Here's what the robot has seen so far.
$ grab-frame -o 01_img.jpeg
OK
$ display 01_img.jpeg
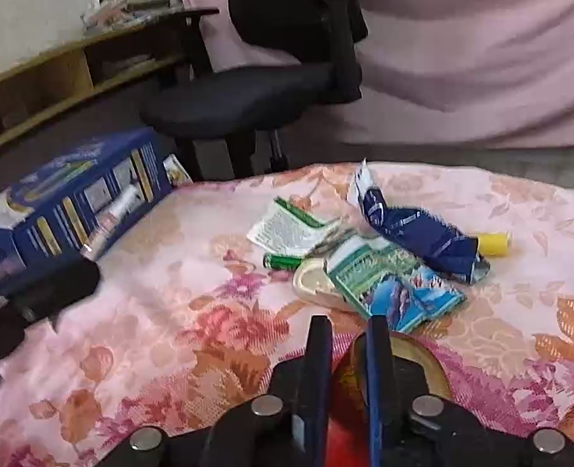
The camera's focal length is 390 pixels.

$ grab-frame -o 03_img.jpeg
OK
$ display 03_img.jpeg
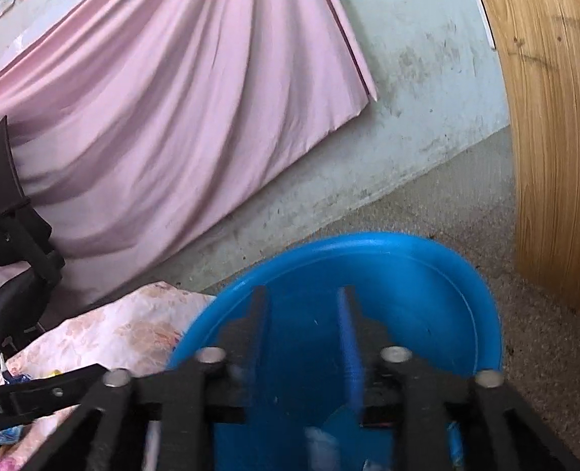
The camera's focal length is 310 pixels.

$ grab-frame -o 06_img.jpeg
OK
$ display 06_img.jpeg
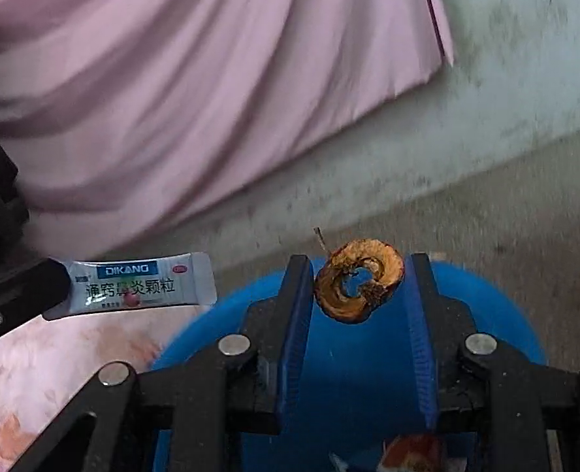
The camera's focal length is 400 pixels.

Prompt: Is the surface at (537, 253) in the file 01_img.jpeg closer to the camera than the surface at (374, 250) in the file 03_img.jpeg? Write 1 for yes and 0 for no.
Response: 1

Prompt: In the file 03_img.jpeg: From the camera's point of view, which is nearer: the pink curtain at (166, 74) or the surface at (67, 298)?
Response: the pink curtain at (166, 74)

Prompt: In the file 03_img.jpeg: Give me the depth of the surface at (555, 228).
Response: 18.9 inches

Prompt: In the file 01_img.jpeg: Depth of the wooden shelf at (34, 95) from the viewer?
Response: 36.1 inches

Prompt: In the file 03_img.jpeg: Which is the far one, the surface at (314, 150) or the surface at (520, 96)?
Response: the surface at (314, 150)

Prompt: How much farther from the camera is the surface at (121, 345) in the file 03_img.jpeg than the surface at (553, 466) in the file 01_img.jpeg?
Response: 7.8 inches

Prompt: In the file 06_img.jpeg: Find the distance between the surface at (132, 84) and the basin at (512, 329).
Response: 39.1 inches

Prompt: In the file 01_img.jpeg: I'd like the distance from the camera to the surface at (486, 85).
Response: 34.3 inches

